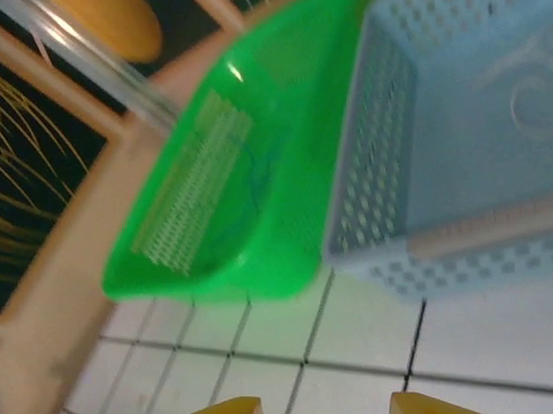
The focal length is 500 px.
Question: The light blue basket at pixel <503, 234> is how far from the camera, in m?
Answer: Approx. 0.235 m

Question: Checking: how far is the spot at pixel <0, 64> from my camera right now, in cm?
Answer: Approx. 74.2 cm

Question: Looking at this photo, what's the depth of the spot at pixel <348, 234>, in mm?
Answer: Approx. 333 mm

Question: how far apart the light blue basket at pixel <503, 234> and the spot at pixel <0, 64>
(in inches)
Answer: Approx. 29.2 in

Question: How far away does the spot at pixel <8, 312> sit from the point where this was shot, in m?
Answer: Approx. 0.698 m

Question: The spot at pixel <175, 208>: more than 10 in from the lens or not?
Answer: Yes

